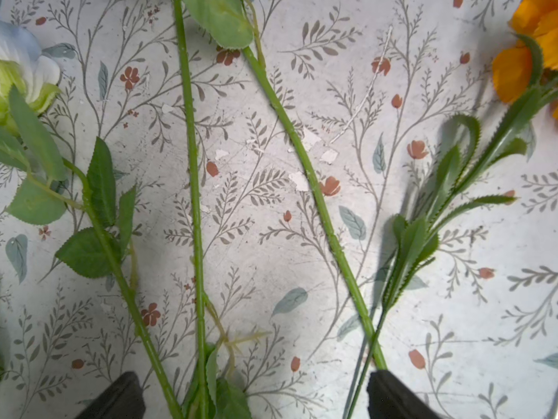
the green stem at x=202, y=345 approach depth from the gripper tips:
5.8 cm
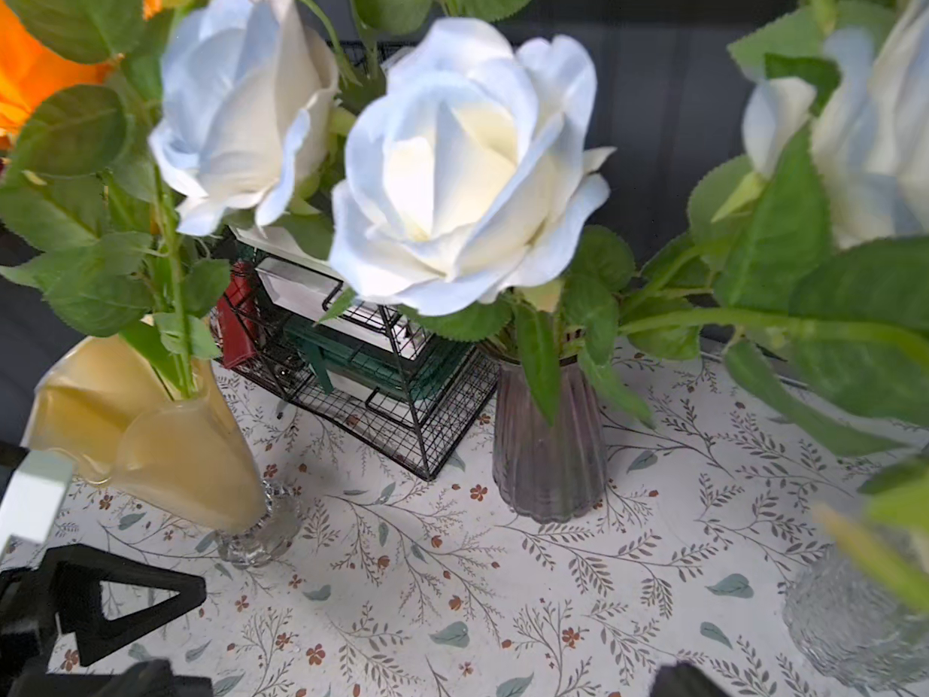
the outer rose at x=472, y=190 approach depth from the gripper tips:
8.9 cm
